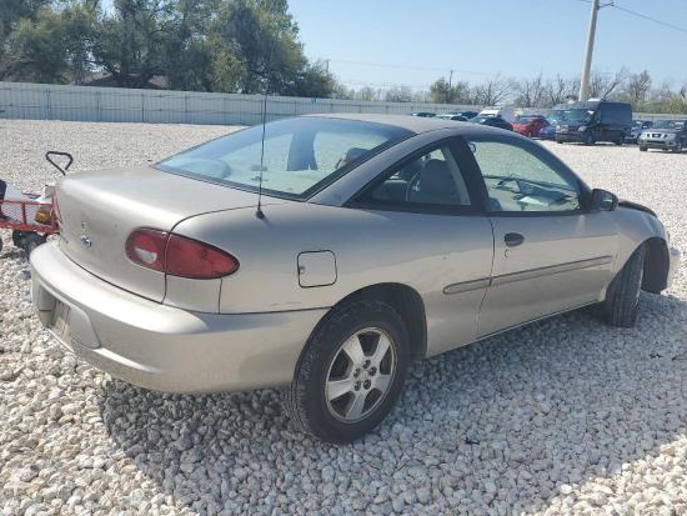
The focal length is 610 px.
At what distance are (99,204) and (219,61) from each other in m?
47.2

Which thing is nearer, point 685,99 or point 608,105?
point 608,105

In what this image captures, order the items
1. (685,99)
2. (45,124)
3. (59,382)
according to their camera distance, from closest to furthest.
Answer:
(59,382)
(45,124)
(685,99)

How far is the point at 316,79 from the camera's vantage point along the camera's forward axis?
52.5 meters

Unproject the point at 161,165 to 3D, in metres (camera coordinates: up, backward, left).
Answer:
(0.52, -3.42, 1.02)

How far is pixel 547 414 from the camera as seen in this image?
337 centimetres

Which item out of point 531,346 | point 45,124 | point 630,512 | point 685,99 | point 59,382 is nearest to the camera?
point 630,512

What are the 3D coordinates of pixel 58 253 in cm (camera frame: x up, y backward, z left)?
(3, -313, 147)

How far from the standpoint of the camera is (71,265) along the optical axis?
9.65ft

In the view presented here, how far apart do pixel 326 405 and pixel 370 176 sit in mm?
1097

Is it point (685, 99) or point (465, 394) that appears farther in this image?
point (685, 99)

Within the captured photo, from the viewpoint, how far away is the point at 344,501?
2.58 metres

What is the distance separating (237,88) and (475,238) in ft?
157

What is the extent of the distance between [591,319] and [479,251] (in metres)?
2.10

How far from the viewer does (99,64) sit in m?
46.9

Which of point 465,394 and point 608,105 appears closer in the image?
point 465,394

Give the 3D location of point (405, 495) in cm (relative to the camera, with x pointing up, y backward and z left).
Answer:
(-103, -263, -27)

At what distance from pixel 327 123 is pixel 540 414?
2064 mm

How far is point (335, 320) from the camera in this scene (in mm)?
2701

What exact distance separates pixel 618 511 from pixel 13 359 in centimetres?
338

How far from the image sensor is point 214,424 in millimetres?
3079

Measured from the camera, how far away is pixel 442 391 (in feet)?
11.7

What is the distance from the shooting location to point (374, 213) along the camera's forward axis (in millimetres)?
2856
